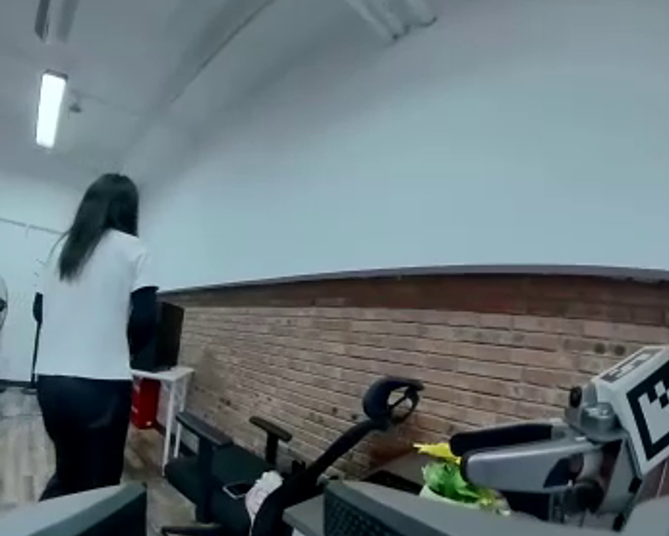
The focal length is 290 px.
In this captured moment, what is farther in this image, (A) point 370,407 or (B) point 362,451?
(B) point 362,451

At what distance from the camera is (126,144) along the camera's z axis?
2.568m

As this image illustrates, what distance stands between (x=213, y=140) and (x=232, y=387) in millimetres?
2081

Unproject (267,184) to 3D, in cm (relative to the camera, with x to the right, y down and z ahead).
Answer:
(-37.9, -51.2, 178.0)

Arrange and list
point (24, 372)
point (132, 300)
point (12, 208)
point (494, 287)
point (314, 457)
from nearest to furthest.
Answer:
point (132, 300) → point (494, 287) → point (314, 457) → point (24, 372) → point (12, 208)

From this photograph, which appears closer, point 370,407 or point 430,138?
point 370,407

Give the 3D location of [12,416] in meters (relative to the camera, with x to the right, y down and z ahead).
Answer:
(-2.573, 1.087, 1.208)

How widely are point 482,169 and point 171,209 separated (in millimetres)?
2589

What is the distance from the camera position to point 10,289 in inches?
73.28

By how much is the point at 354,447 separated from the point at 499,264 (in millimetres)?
892

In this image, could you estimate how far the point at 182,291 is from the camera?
6.984 ft

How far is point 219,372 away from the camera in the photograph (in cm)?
174.6

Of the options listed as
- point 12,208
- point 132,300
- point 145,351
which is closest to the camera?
point 132,300

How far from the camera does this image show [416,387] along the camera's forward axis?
87.6 centimetres

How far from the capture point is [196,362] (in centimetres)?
193.1

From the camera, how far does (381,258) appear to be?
122.0 cm

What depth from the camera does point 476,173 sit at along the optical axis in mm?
1109

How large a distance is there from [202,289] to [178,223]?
2.673 ft

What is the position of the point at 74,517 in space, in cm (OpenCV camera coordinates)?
(-5.6, 5.6, 3.2)

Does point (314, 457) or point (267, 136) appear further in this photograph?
point (267, 136)

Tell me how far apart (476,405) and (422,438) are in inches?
9.15

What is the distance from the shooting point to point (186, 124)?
2.485 m

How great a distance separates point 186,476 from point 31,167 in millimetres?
3716
